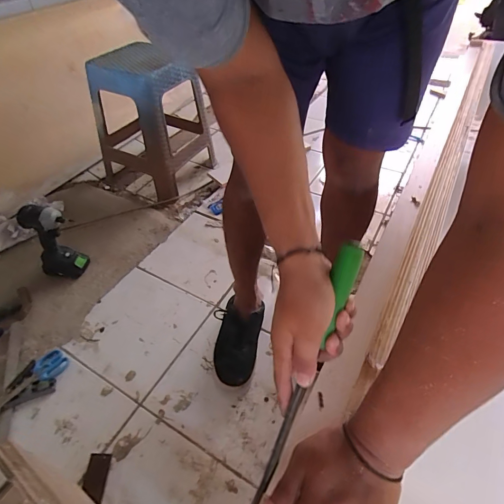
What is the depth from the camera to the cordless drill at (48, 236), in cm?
99.6
